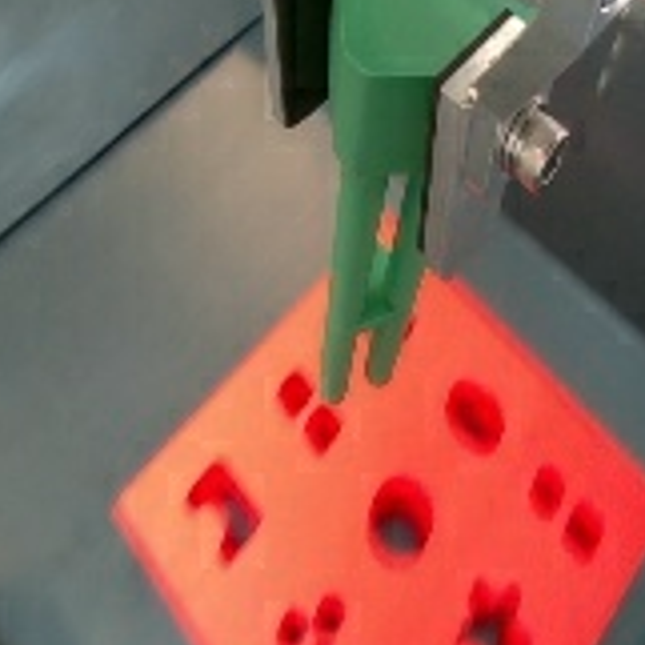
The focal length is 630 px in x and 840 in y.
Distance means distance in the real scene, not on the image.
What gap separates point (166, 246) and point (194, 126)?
9.9 centimetres

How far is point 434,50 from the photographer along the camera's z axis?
0.121m

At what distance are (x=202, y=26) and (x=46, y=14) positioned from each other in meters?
0.132

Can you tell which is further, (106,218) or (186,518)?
(106,218)

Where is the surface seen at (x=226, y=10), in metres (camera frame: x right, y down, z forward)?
(-0.090, -0.221, 0.582)

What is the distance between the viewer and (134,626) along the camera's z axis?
39.0 centimetres

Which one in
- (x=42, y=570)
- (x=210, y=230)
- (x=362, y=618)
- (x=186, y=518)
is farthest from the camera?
(x=210, y=230)

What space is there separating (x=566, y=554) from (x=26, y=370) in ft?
1.233

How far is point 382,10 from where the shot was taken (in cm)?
12.4

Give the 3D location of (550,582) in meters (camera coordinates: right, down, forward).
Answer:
(0.126, 0.107, 0.342)

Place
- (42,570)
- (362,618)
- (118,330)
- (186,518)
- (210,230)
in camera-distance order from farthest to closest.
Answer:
1. (210,230)
2. (118,330)
3. (42,570)
4. (186,518)
5. (362,618)

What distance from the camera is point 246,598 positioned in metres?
0.346

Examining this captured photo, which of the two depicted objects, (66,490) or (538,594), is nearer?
(538,594)

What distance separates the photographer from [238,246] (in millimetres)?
499

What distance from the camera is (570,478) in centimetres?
36.5

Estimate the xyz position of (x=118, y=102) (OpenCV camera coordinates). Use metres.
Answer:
(-0.177, -0.144, 0.543)

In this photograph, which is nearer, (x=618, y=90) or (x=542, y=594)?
(x=542, y=594)

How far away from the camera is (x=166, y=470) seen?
14.78 inches

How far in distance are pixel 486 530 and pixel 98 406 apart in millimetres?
271

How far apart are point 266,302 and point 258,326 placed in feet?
0.055

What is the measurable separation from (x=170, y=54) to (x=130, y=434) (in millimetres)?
269

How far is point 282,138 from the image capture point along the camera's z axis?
54.2 centimetres

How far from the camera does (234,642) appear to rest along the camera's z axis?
33.7 cm
